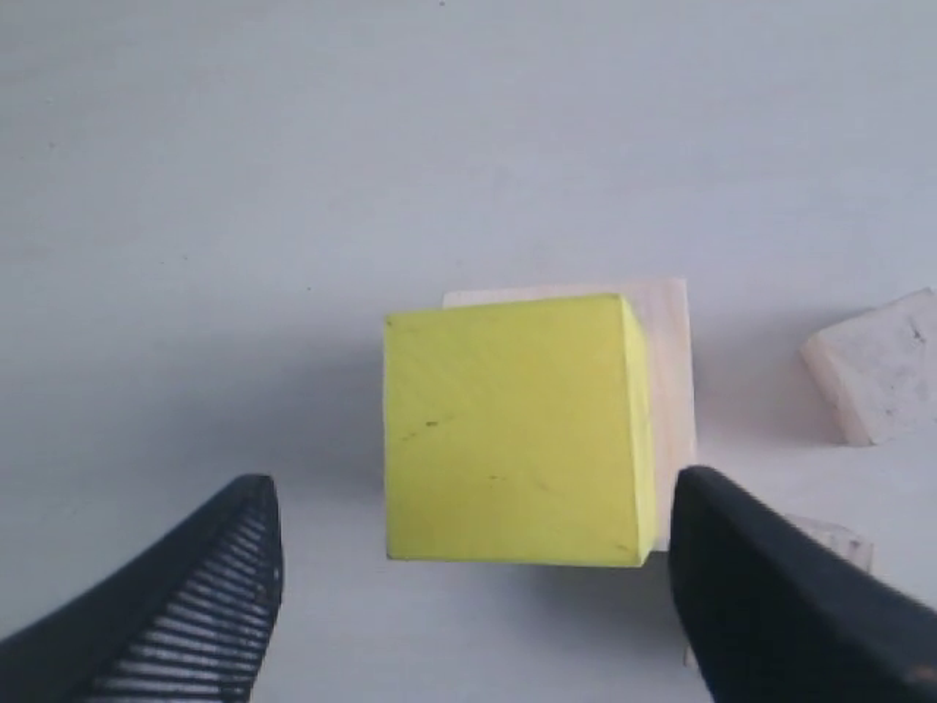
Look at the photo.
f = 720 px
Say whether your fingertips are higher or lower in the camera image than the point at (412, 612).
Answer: Higher.
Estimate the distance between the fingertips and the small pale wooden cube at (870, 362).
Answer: About 17.3 cm.
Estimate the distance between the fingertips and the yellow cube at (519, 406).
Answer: About 5.0 cm.
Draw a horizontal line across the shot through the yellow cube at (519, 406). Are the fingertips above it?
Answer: No.
